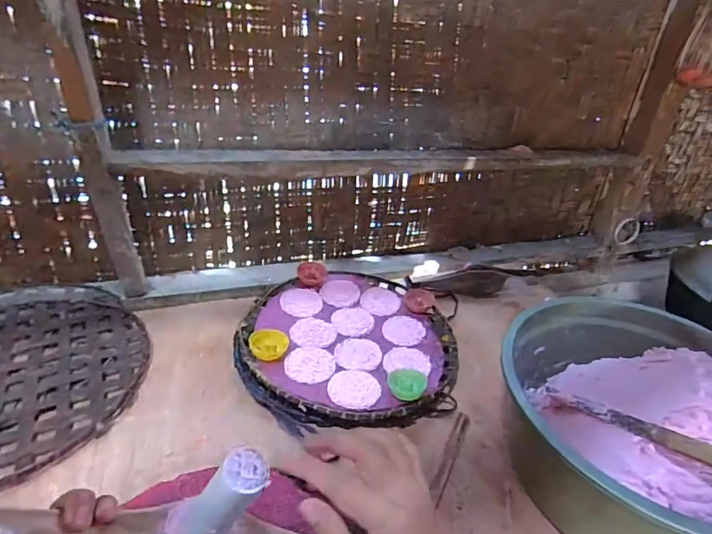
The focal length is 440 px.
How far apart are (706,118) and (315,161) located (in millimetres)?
1142

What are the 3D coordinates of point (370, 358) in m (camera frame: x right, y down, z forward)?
(0.030, 0.155, 0.756)

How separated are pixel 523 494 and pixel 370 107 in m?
0.80

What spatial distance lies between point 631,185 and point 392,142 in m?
0.70

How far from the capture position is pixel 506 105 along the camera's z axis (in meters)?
1.08

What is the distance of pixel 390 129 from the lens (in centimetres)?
100.1

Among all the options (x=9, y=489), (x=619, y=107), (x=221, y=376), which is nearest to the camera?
(x=9, y=489)

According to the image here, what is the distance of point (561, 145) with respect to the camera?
1.17 metres

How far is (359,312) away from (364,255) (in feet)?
0.98

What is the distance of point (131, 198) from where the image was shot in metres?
0.94

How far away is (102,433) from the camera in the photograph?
648 millimetres

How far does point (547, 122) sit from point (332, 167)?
2.078 feet

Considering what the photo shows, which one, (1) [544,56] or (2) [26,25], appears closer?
(2) [26,25]

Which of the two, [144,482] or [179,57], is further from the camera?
[179,57]

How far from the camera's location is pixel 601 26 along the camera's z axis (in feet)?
3.22

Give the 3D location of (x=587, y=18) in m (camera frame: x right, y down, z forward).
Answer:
(0.548, -0.586, 0.967)

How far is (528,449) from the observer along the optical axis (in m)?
0.65

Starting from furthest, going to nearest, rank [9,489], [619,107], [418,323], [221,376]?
[619,107]
[418,323]
[221,376]
[9,489]

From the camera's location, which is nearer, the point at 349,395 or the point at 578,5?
the point at 349,395

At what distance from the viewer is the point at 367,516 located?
28.3cm

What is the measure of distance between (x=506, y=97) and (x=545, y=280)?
2.039ft

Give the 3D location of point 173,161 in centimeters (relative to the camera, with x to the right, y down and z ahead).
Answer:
(-33.5, -20.0, 85.6)

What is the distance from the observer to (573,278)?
1.33 metres
